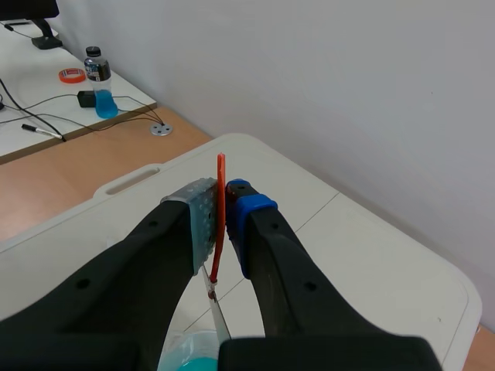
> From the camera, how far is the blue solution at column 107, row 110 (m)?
0.997 meters
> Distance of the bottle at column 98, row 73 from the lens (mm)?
898 millimeters
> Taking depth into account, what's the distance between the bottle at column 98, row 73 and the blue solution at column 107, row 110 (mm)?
133 millimeters
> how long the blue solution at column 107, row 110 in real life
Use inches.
3.5 inches
